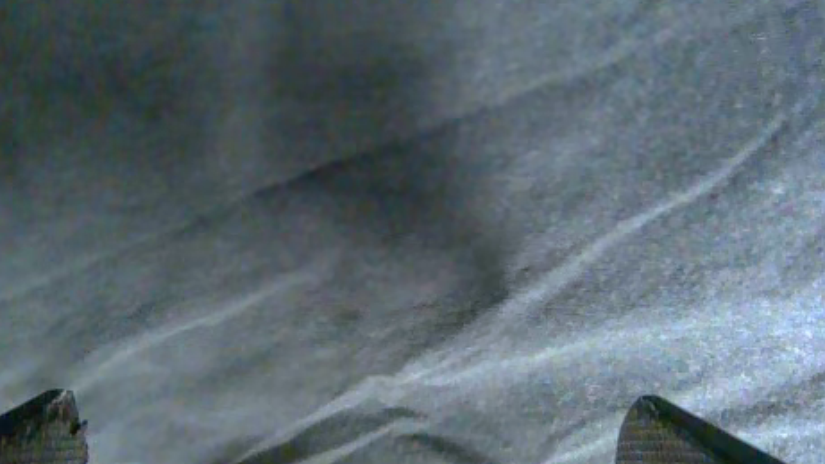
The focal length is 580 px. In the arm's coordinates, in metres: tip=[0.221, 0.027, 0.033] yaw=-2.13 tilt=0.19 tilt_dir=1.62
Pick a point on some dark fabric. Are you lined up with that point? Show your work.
Dark fabric: pixel (365, 176)
Spot straight below the gripper: (383, 261)
Error right in the picture: about -0.004 m
Error up in the picture: about 0.022 m
Picture right, in the arm's axes = (cos(yaw), sin(yaw)) = (cos(-2.13), sin(-2.13)) = (-0.531, -0.848)
Picture up, in the arm's axes = (-sin(yaw), cos(yaw)) = (0.848, -0.531)
Move = error right * picture right + error up * picture up = -0.004 * (-0.531, -0.848) + 0.022 * (0.848, -0.531) = (0.021, -0.008) m
New position = tip + move = (0.221, 0.027) + (0.021, -0.008) = (0.242, 0.019) m
Distance to move = sqrt(0.021^2 + (-0.008)^2) = 0.022 m
Lined up (within 0.02 m)? 0.022 >= 0.02, so no
